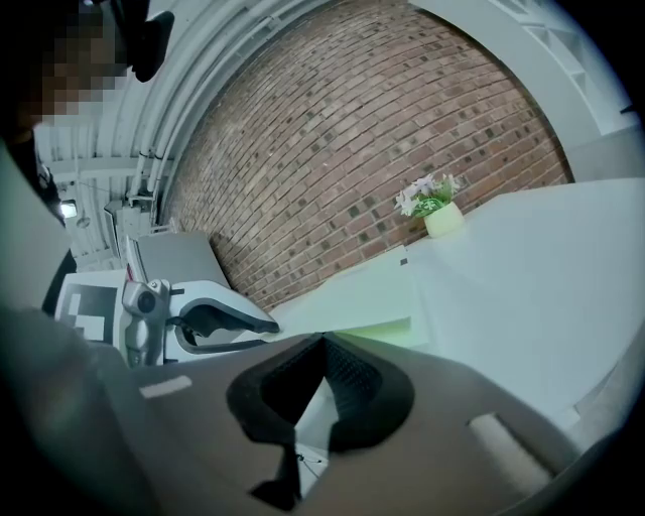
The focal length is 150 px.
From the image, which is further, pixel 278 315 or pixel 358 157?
pixel 278 315

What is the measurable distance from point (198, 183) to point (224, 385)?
1.580 metres

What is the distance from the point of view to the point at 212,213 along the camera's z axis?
100.9 cm

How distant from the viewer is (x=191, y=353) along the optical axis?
90 mm

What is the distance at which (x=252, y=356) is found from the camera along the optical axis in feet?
0.219

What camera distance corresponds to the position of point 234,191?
87.0cm

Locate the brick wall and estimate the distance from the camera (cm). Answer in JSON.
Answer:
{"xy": [333, 132], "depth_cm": 57.3}

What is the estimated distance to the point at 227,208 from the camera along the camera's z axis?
926mm

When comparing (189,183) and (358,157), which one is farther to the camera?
(189,183)

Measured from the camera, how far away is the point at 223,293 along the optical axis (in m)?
0.134

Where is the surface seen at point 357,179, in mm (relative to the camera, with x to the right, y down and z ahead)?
(152, -330, 592)

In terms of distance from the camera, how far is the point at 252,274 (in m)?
0.966

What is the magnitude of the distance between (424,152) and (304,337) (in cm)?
72.9

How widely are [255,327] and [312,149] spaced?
759mm

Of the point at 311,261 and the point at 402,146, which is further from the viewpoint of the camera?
the point at 311,261

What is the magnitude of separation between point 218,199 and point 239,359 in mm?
1235

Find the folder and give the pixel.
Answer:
[363, 303]

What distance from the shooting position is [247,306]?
0.136 meters

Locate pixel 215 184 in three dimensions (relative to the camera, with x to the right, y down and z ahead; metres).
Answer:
(-0.789, -0.544, 0.934)
